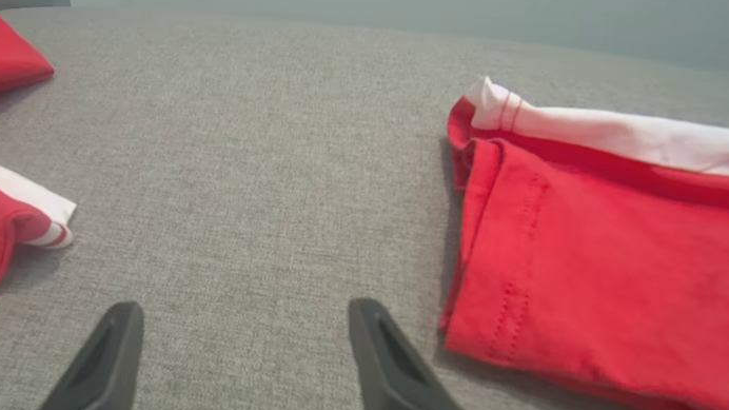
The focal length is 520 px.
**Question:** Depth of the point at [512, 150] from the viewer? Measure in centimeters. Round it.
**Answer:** roughly 20 cm

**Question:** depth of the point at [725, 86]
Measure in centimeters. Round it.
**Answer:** roughly 37 cm

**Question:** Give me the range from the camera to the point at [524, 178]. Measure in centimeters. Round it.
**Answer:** roughly 19 cm

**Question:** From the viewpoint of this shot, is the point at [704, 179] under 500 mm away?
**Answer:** yes

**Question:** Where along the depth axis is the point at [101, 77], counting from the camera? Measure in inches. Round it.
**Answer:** roughly 10 in

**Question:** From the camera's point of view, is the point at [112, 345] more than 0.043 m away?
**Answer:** yes

